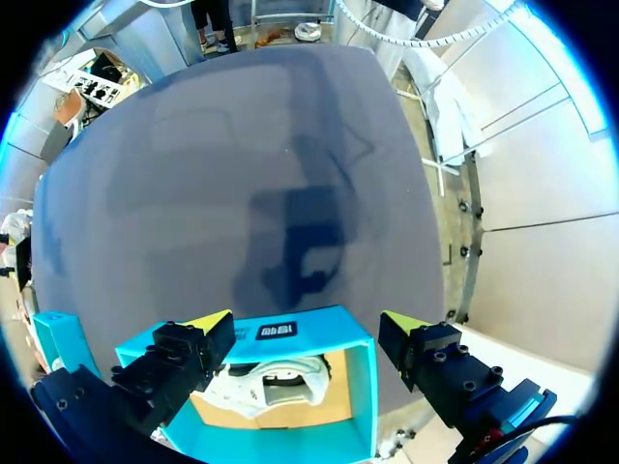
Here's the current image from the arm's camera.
- What is the depth value of the spot at pixel <460, 364>? (in centimetres) Tell me briefly.
- Close to 4.5 cm.
- Please report the distance between the lens and the spot at pixel <135, 211>. (in centimetres) Tell me briefly.
- 31.6 cm or so.
- Roughly how far is the spot at pixel <135, 211> from the spot at pixel <411, 114> in the actual scene? (in centimetres) Tell me briefly.
- That's roughly 174.0 cm.
- how far away is the spot at pixel <221, 257> from the camera in this shot
(in centimetres) Tell me briefly.
- Somewhere near 32.8 cm.
